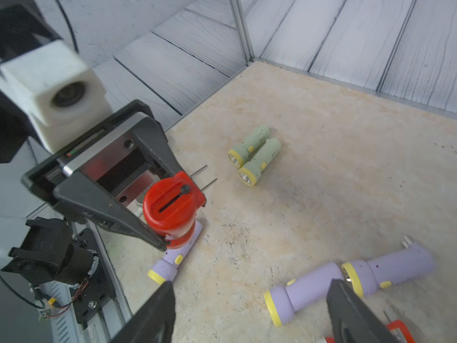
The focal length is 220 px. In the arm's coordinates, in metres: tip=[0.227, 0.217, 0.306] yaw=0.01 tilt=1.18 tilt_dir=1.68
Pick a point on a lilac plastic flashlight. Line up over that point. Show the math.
Lilac plastic flashlight: pixel (163, 272)
Where the gripper would land: (306, 338)
Offset right in the image ≈ -0.231 m
Offset up in the image ≈ 0.084 m
Image right, in the arm's axes = (cos(yaw), sin(yaw)) = (cos(0.01), sin(0.01)) = (1.000, 0.010)
Image up, in the arm's axes = (-sin(yaw), cos(yaw)) = (-0.010, 1.000)
Move = offset right · image right + offset up · image up = -0.231 · (1.000, 0.010) + 0.084 · (-0.010, 1.000) = (-0.232, 0.082) m
New position = tip + move = (0.227, 0.217) + (-0.232, 0.082) = (-0.005, 0.299) m
Distance to move = √((-0.232)² + 0.082²) = 0.246 m
Lined up to begin with (within 0.02 m)? 0.246 ≥ 0.02, so no
